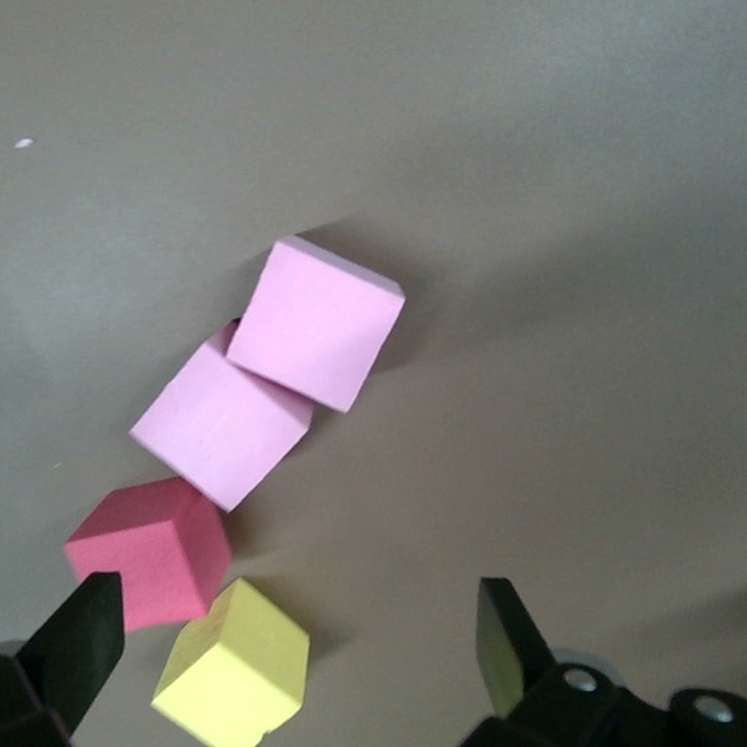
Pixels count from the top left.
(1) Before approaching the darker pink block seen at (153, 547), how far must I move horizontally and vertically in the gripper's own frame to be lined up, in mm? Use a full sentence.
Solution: The sideways and vertical offset from the gripper's axis to the darker pink block seen at (153, 547) is 85 mm left and 36 mm down.
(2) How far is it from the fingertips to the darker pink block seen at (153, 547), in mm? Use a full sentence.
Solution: Right now, the darker pink block seen at (153, 547) is 168 mm from the gripper tips.
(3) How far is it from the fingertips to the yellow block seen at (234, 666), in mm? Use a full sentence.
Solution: Right now, the yellow block seen at (234, 666) is 193 mm from the gripper tips.
